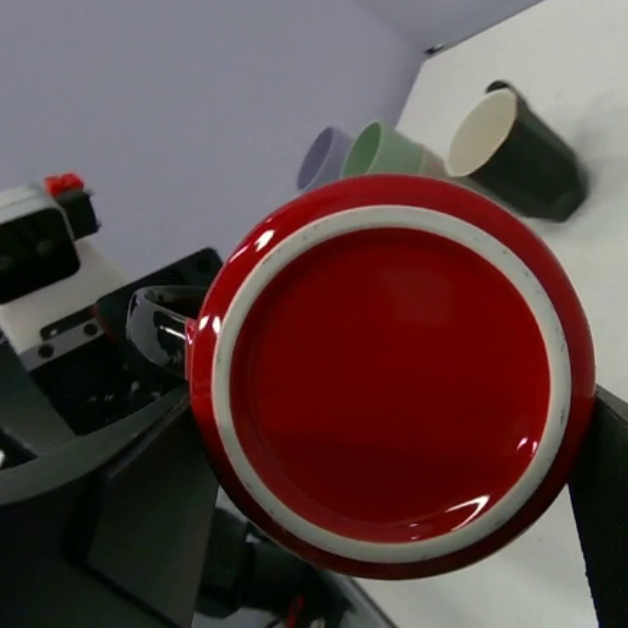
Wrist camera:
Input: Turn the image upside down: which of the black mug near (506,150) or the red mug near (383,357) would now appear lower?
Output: The black mug.
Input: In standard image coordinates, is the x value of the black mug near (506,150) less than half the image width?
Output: No.
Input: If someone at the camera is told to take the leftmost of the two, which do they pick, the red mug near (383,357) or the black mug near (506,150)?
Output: The red mug.
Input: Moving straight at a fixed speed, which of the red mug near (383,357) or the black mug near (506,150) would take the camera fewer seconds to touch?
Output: The red mug.
